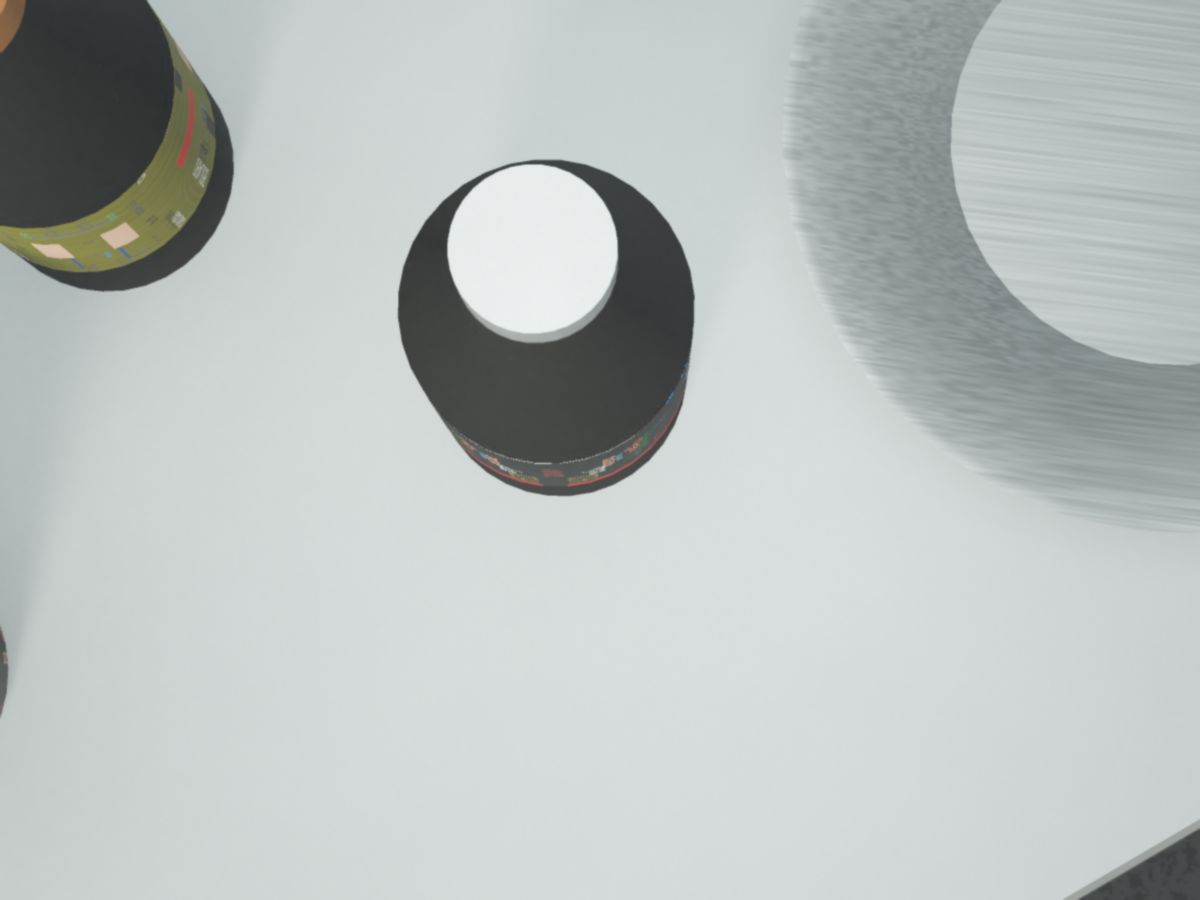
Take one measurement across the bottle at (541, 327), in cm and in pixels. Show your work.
True size ~ 5.9 cm
Edge pixels: (399, 327), (693, 327)
Size in pixels = 693 - 399 = 294 px
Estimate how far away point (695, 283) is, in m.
0.904
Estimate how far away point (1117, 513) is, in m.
0.883
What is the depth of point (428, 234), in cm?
75.8
